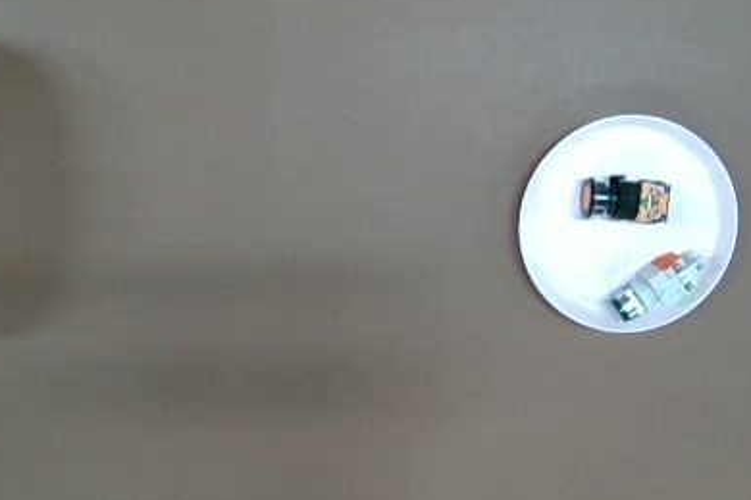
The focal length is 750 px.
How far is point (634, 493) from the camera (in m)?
0.683
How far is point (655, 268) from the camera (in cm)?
63.4
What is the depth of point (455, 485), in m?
0.685
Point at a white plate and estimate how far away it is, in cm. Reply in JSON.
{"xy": [578, 258], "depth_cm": 64.4}
